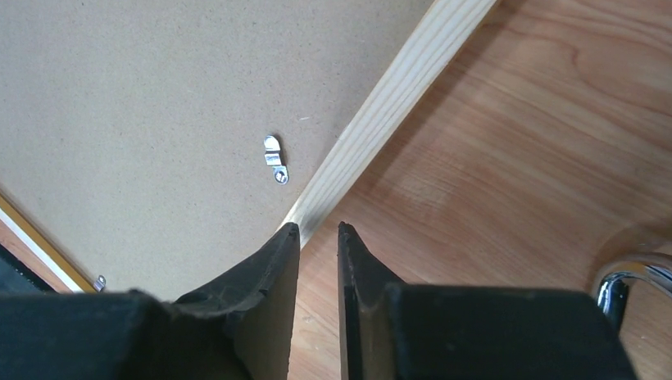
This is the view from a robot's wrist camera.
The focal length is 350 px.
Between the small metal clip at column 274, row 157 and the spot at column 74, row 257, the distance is 245 millimeters.
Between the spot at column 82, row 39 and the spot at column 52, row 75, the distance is 45 millimeters.
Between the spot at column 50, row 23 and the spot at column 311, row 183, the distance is 186 millimeters.
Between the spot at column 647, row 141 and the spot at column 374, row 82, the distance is 89 millimeters.
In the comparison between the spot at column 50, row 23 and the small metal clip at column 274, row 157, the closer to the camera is the small metal clip at column 274, row 157.
